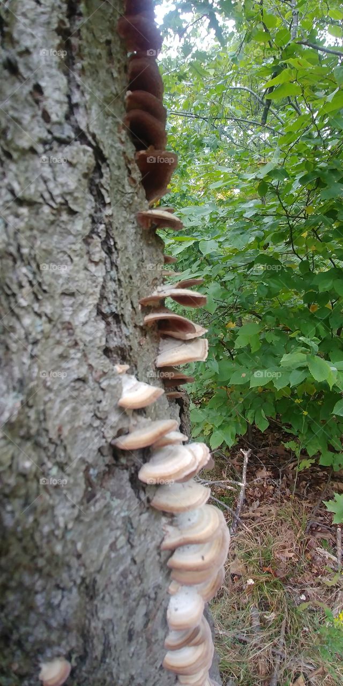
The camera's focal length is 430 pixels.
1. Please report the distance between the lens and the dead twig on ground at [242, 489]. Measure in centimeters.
137.9 centimeters
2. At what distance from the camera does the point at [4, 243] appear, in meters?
0.506 meters
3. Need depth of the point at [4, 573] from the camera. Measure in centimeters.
49.3 centimeters
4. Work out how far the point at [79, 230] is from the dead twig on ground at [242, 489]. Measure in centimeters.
108.2 centimeters
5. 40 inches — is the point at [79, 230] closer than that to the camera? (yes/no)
Yes
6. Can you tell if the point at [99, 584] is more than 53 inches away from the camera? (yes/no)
No
